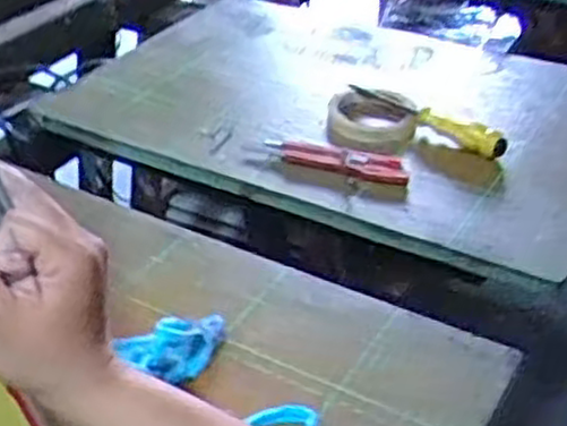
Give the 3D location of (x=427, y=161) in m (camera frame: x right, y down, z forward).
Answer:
(0.135, -0.048, 0.815)

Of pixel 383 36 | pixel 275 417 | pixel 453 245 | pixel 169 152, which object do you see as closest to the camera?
pixel 275 417

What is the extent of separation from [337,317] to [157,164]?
30.0 centimetres

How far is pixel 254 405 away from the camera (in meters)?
0.582

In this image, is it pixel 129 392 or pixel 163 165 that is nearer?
pixel 129 392

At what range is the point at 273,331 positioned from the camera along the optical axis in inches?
25.72

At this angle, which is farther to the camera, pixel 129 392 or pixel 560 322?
pixel 560 322

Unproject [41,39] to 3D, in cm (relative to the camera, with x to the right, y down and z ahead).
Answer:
(-32.3, -23.1, 115.1)

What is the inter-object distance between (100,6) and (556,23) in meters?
0.620

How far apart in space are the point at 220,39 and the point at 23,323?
0.695 metres

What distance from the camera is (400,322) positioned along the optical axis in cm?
65.1

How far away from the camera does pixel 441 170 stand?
82.0 centimetres

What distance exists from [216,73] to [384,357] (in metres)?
0.468

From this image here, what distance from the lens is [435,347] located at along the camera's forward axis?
0.629 m

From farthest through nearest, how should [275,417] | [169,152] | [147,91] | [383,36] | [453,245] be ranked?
[383,36]
[147,91]
[169,152]
[453,245]
[275,417]

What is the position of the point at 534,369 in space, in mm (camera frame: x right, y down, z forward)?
(174, 109, 603)

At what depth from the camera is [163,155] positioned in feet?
2.817

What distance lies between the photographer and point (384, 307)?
0.667 m

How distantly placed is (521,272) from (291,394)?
0.231m

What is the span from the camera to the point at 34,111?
3.038ft

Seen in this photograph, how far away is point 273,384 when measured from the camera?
1.973ft

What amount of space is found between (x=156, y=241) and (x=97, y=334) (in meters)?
0.321

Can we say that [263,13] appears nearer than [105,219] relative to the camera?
No
